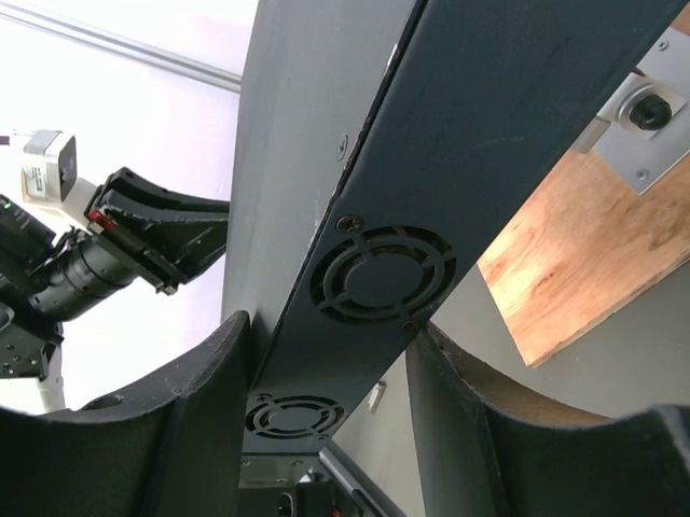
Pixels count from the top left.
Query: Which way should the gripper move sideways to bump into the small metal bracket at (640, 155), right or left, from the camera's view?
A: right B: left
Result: A
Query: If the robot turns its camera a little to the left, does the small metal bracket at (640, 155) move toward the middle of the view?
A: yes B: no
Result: B
